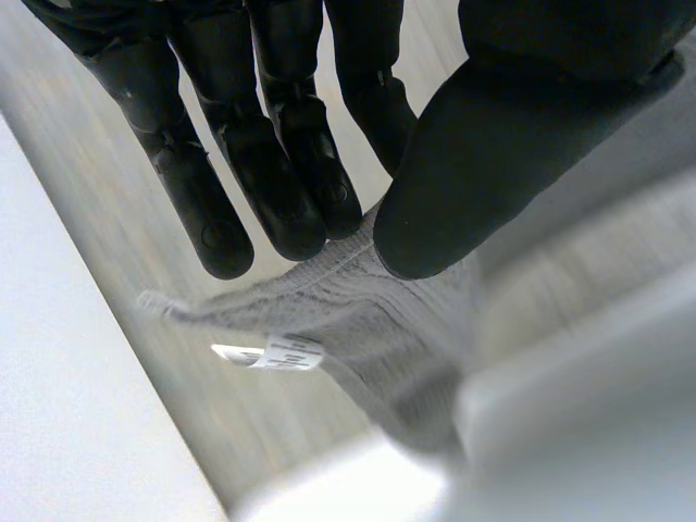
The spot at pixel (90, 179) is how far from the camera? (in millimetres)
=> 574
The spot at pixel (426, 51) is how far from the camera? (in millimetres)
=> 579
The spot at pixel (77, 323) is how far from the camera? (in millimetres)
=> 505
The spot at pixel (658, 210) is how far from the camera? (in millimetres)
=> 611
The spot at pixel (591, 349) is how far from the camera? (in millimetres)
=> 542
